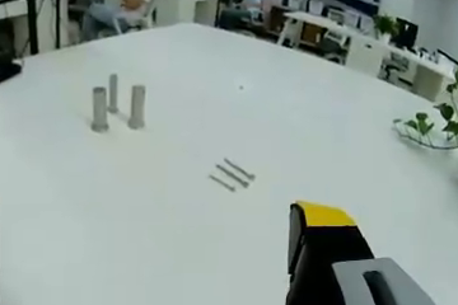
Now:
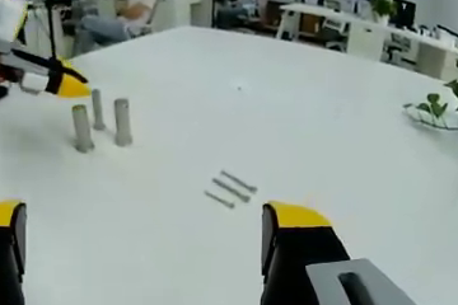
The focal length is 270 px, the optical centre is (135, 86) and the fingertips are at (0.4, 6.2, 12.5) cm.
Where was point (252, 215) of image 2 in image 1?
[251, 199]
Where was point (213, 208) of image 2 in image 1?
[216, 191]
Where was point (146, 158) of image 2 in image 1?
[156, 141]
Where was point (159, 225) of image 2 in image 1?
[169, 201]
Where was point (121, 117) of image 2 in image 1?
[136, 102]
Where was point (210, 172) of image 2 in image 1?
[214, 158]
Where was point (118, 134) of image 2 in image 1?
[132, 117]
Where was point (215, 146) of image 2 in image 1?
[218, 137]
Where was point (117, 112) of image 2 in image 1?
[134, 97]
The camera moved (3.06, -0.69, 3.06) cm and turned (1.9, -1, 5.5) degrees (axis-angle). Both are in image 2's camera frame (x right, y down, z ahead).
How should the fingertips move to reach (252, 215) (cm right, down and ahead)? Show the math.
Same point in image 1: (251, 199)
Lens distortion: too large to triangulate
Estimated depth ~ 23.9 cm
Right of the camera ~ 12.2 cm
Down from the camera ~ 13.4 cm
Offset = (right, down, depth) - fingertips = (12.2, 13.4, 23.9) - (0.4, 6.2, 12.5) = (11.8, 7.2, 11.4) cm
Is that point where the fingertips would close? no
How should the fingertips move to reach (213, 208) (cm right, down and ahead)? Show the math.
Same point in image 1: (216, 191)
Lens distortion: too large to triangulate
Estimated depth ~ 25.7 cm
Right of the camera ~ 8.2 cm
Down from the camera ~ 12.9 cm
Offset = (right, down, depth) - fingertips = (8.2, 12.9, 25.7) - (0.4, 6.2, 12.5) = (7.8, 6.7, 13.2) cm
Is that point where the fingertips would close? no
